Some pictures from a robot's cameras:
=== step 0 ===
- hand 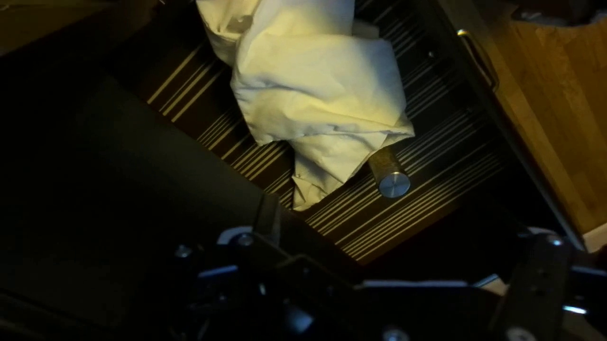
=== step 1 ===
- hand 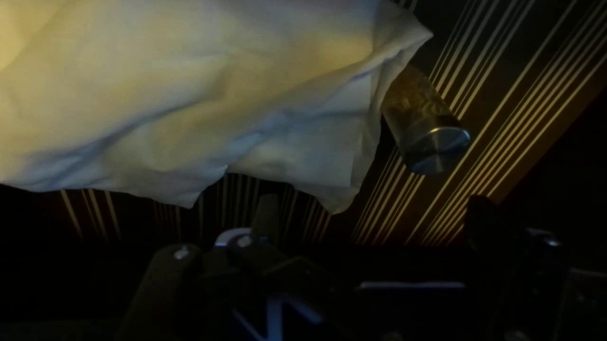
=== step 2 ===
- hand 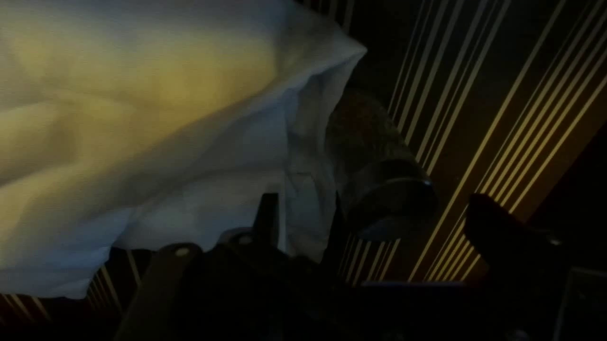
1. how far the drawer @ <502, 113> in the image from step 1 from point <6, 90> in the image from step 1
I get 37.4 cm.
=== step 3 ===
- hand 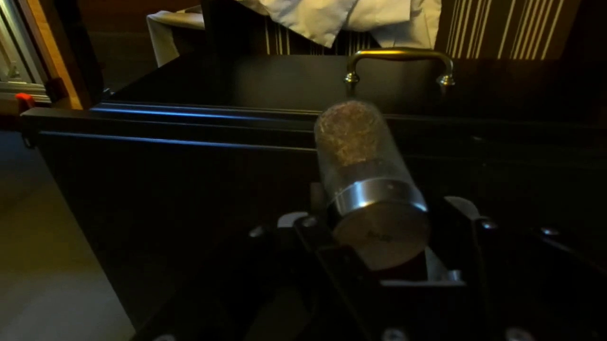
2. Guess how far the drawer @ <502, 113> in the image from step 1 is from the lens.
33.2 cm.
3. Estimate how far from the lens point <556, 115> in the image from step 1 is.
Around 34.2 cm.
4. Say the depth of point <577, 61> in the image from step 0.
Roughly 128.0 cm.
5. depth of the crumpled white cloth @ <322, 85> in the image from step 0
The crumpled white cloth @ <322, 85> in the image from step 0 sits about 40.5 cm away.
